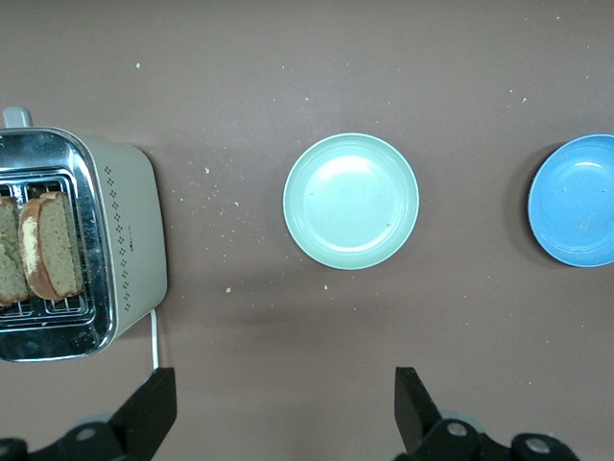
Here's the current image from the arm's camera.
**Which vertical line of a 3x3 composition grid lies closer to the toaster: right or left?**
left

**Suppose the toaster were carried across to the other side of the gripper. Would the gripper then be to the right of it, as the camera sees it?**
no

